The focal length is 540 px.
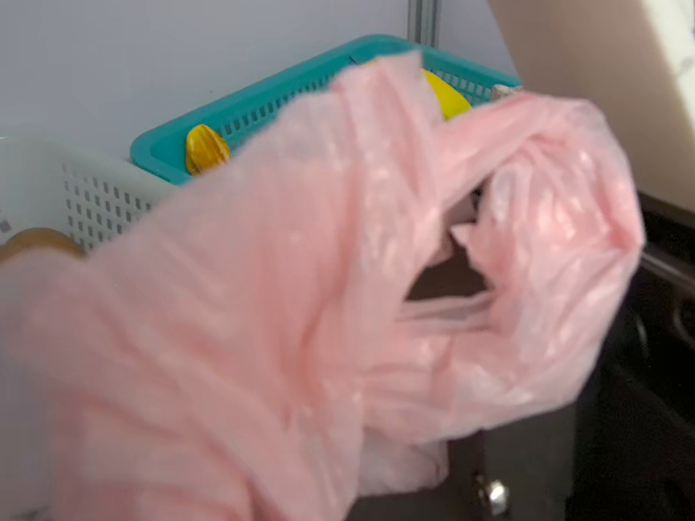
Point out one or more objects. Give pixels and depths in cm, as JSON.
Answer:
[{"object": "handles", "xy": [565, 203], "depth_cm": 6.3}]

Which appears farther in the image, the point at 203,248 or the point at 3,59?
the point at 3,59

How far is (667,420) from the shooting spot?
2.75 inches

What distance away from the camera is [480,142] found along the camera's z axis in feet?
0.210

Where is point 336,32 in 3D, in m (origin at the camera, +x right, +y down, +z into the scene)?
(-0.005, -0.244, 0.662)

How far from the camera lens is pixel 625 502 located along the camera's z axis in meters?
0.082

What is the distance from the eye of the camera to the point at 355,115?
63 millimetres

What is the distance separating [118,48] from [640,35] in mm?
521

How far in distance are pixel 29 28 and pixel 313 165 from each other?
49.1 cm

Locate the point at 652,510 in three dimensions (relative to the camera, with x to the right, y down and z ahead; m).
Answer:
(0.048, 0.038, 0.076)

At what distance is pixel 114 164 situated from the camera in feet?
1.475

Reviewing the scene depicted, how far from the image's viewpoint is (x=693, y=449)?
6.6 cm

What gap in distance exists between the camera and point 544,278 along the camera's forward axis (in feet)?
0.201

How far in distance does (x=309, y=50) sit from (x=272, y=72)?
0.173ft

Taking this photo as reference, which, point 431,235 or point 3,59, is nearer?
point 431,235

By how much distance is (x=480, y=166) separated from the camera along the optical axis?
63mm

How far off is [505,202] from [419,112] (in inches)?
0.55
